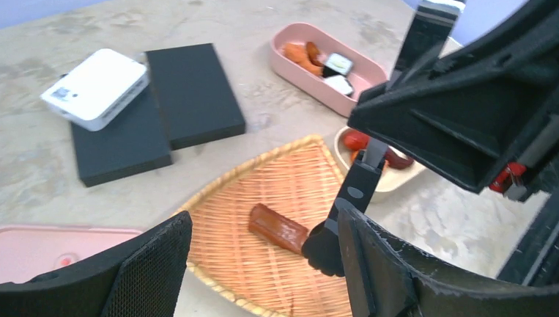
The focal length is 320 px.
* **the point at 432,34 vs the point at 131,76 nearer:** The point at 432,34.
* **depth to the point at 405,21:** 65cm.
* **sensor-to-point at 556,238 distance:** 43cm.
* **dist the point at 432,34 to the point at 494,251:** 38cm.
